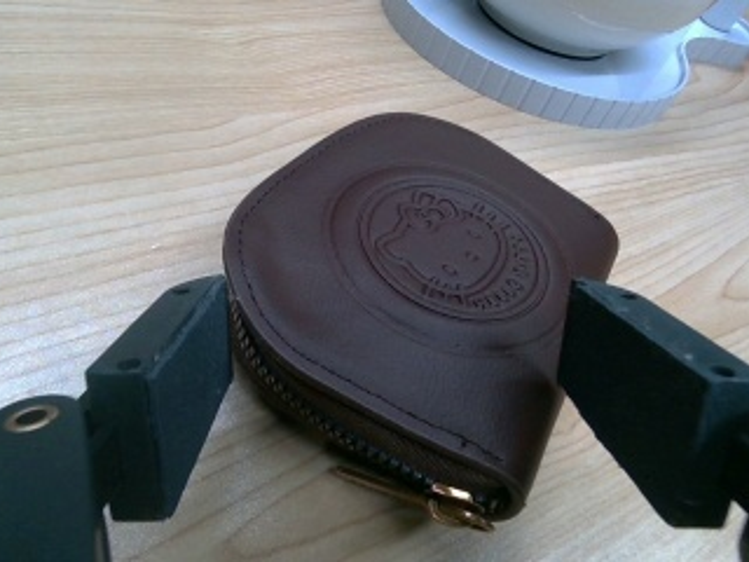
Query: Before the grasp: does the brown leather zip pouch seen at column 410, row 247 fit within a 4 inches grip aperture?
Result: yes
